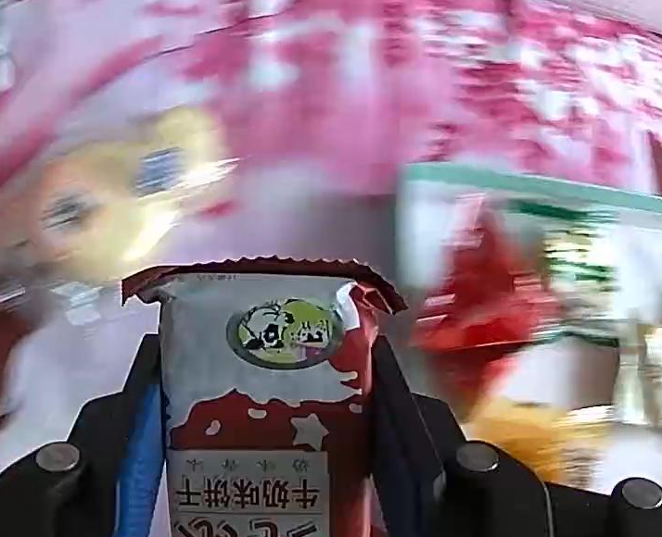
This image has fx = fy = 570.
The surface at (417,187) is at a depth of 28 cm.
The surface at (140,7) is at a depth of 28 cm.
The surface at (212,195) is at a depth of 26 cm.
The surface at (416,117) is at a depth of 31 cm.
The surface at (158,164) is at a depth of 21 cm.
